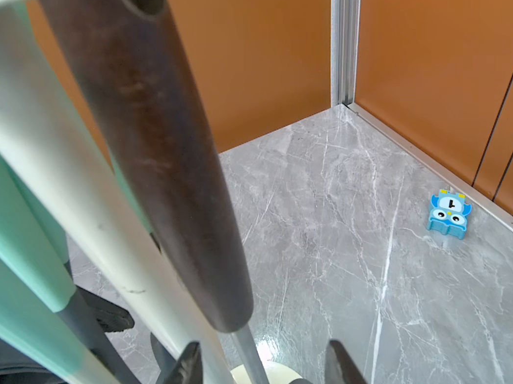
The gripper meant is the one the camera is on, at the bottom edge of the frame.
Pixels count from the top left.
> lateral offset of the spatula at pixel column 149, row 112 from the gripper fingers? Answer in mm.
Close to 22 millimeters left.
